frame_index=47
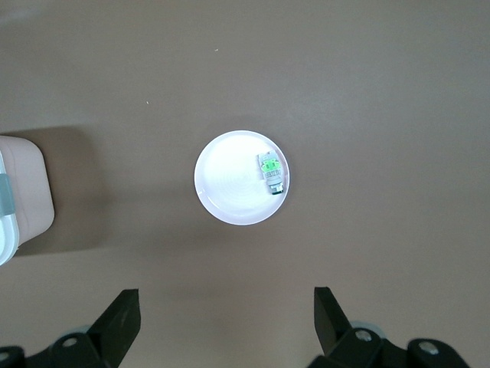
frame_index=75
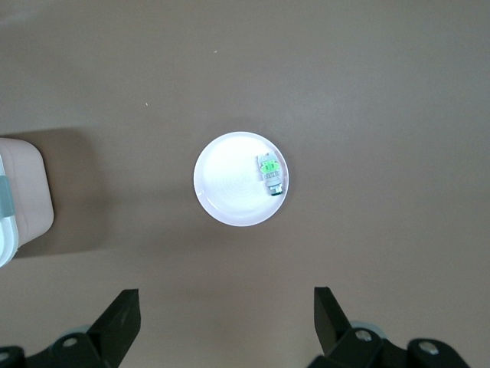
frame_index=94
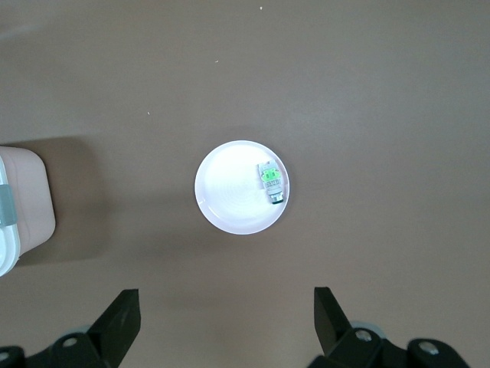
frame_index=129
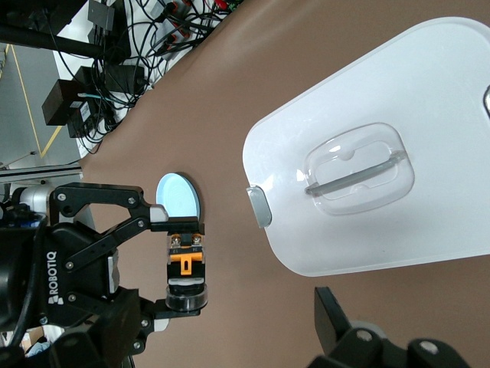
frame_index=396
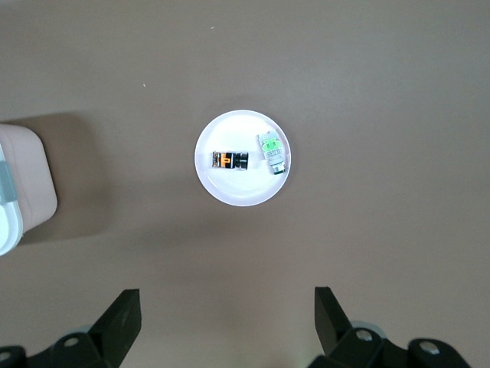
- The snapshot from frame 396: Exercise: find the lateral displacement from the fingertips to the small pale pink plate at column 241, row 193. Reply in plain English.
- The left/right displacement of the small pale pink plate at column 241, row 193 relative to the tool tip is 0.4 cm to the right.
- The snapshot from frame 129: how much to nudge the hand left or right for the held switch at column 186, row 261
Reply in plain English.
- Measured left/right from the fingertips, the held switch at column 186, row 261 sits 3.9 cm to the left.
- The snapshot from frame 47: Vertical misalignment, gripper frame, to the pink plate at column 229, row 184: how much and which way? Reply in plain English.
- For the arm to point straight at the pink plate at column 229, row 184, its up/down shift in the gripper's own frame is 1.2 cm up.
